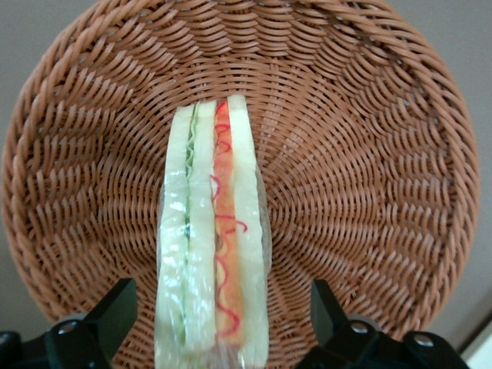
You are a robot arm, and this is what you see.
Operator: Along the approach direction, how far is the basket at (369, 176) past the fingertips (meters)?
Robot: 0.069
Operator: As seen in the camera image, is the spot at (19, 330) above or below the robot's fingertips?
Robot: Below.
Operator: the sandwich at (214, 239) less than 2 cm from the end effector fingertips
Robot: No.
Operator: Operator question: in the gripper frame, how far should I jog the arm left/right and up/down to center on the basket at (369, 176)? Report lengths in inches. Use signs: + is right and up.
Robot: (+4.1, +2.0)
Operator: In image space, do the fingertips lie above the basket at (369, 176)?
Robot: No.
